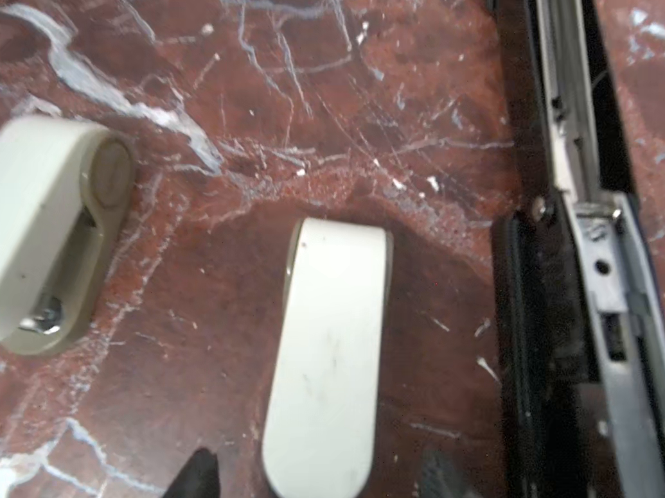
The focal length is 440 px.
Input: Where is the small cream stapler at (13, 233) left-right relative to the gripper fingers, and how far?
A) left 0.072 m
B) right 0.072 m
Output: A
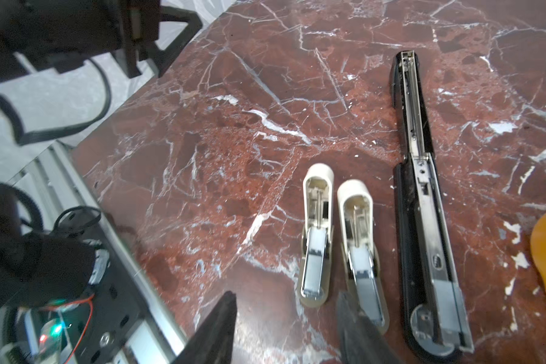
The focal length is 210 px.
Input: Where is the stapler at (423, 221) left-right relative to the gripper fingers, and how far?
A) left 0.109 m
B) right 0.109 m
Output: B
